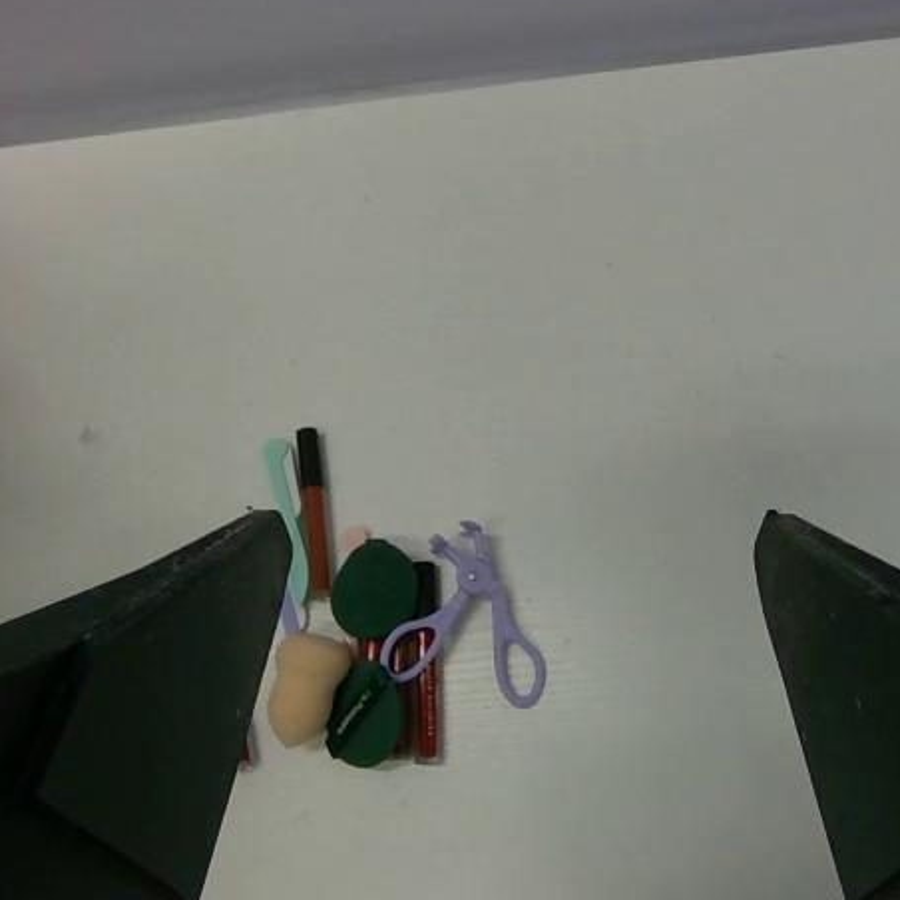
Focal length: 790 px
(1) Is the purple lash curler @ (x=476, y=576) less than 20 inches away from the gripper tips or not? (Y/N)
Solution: Y
